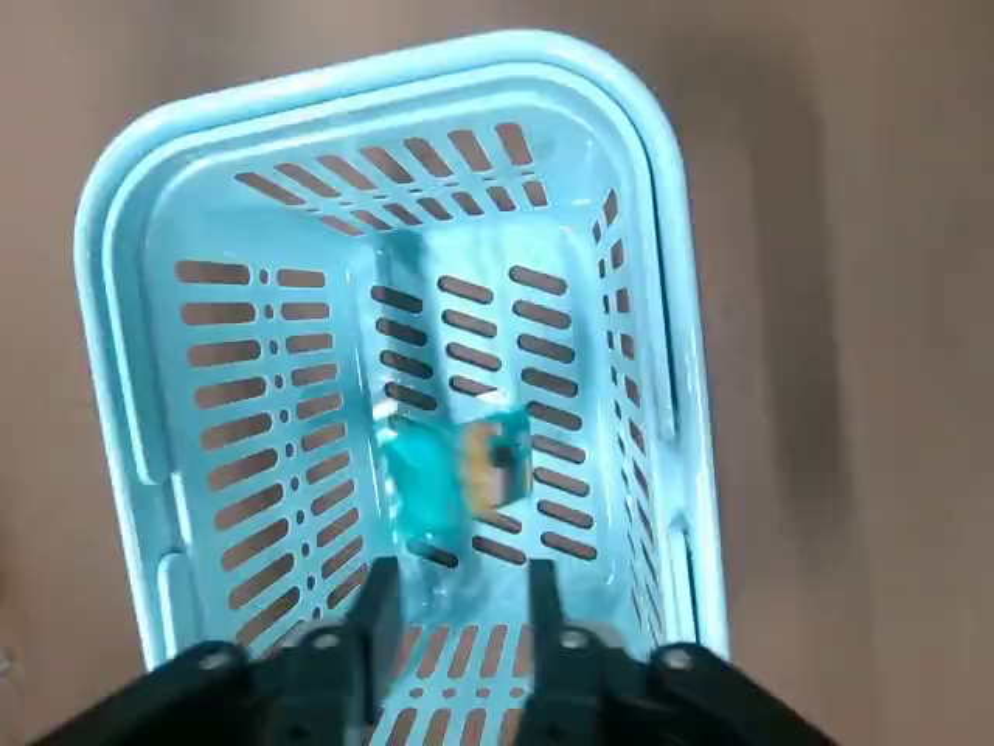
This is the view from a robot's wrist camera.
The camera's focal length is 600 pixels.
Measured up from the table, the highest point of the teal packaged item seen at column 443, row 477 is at 2.3 cm.
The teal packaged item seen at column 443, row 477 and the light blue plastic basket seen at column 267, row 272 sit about 16.4 cm from each other.
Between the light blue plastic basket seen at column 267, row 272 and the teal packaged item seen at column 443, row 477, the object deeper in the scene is the teal packaged item.
